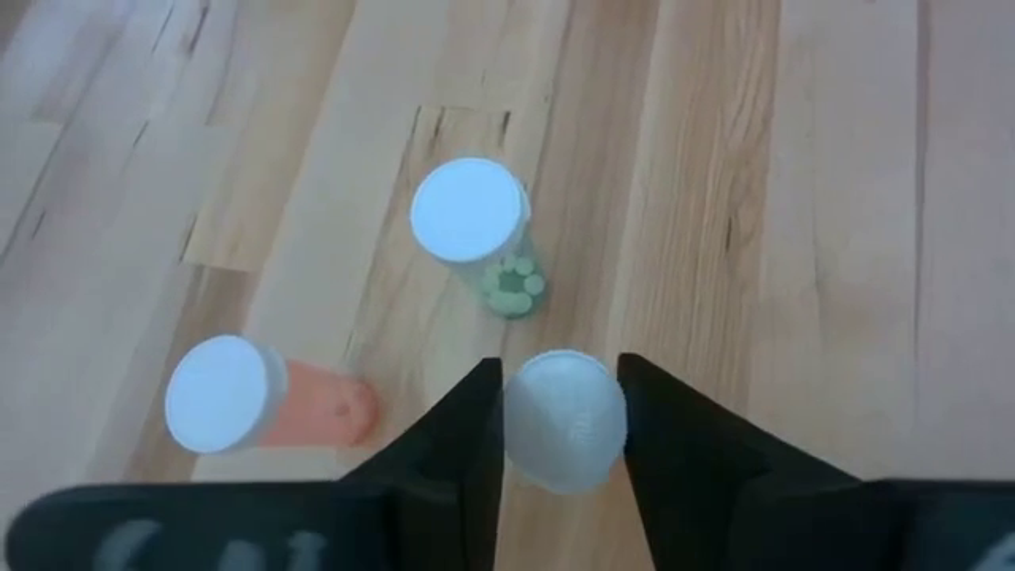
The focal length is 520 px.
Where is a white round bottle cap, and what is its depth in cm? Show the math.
Pixel: (565, 416)
Endpoints: (566, 349), (566, 494)
Apparent size = 494 - 349 = 145 px
Physical size ≈ 2.8 cm
Depth = focal length × physical size / apparent size = 520 × 2.8 / 145 = 10.0 cm
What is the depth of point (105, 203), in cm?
22.2
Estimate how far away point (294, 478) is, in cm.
17.6
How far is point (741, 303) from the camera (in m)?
0.160
